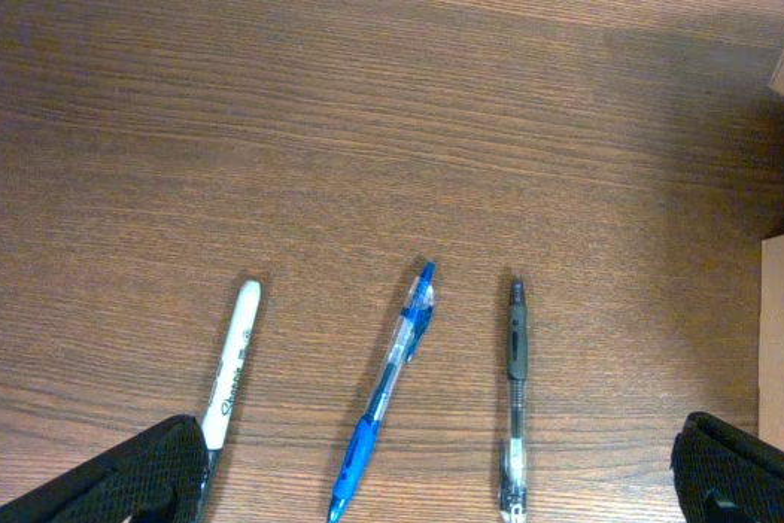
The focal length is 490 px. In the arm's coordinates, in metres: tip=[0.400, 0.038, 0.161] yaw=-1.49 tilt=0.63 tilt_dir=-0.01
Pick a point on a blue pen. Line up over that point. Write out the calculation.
Blue pen: at (419, 306)
Going straight down, the gripper lands at: (424, 384)
Error right in the picture: about -0.004 m
Error up in the picture: about 0.041 m
Picture right, in the arm's axes = (cos(yaw), sin(yaw)) = (cos(-1.49), sin(-1.49)) = (0.081, -0.997)
Picture up, in the arm's axes = (-sin(yaw), cos(yaw)) = (0.997, 0.081)
Move = error right * picture right + error up * picture up = -0.004 * (0.081, -0.997) + 0.041 * (0.997, 0.081) = (0.041, 0.007) m
New position = tip + move = (0.400, 0.038) + (0.041, 0.007) = (0.441, 0.045) m
Length of the move = sqrt(0.041^2 + 0.007^2) = 0.042 m
Lined up to begin with (within 0.02 m)? 0.042 >= 0.02, so no
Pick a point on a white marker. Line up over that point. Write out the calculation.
White marker: at (216, 417)
Going straight down, the gripper lands at: (424, 384)
Error right in the picture: about -0.104 m
Error up in the picture: about -0.017 m
Picture right, in the arm's axes = (cos(yaw), sin(yaw)) = (cos(-1.49), sin(-1.49)) = (0.081, -0.997)
Picture up, in the arm's axes = (-sin(yaw), cos(yaw)) = (0.997, 0.081)
Move = error right * picture right + error up * picture up = -0.104 * (0.081, -0.997) + (-0.017) * (0.997, 0.081) = (-0.025, 0.102) m
New position = tip + move = (0.400, 0.038) + (-0.025, 0.102) = (0.375, 0.140) m
Length of the move = sqrt((-0.025)^2 + 0.102^2) = 0.105 m
Lined up to begin with (within 0.02 m)? 0.105 >= 0.02, so no
